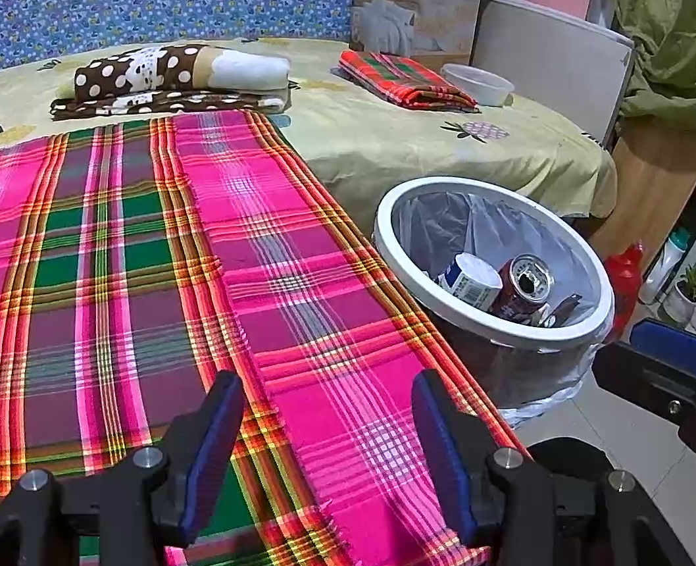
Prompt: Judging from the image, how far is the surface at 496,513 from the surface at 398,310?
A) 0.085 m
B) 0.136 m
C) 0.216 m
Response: C

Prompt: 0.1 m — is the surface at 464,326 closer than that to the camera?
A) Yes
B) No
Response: B

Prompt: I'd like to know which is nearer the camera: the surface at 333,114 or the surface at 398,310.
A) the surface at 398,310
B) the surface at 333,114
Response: A

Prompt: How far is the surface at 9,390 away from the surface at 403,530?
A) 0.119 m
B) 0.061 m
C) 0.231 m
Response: C

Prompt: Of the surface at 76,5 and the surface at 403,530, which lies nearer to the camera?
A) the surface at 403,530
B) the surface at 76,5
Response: A

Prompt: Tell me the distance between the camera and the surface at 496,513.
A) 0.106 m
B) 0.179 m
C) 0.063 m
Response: C

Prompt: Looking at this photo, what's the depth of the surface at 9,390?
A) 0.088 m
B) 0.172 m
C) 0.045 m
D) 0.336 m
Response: B

